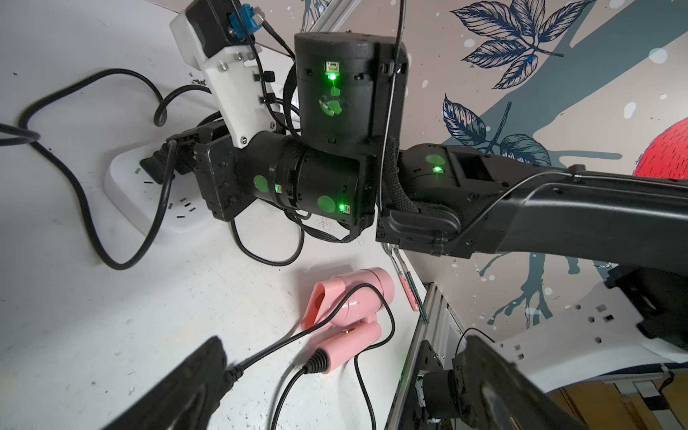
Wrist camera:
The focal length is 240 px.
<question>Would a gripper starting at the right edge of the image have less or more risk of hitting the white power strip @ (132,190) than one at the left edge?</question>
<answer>less</answer>
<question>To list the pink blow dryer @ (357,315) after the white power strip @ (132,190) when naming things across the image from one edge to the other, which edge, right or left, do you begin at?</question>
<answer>left</answer>
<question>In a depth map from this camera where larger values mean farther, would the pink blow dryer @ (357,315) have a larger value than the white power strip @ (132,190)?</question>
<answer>yes</answer>
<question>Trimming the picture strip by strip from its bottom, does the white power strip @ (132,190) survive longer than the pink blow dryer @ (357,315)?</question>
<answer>yes</answer>
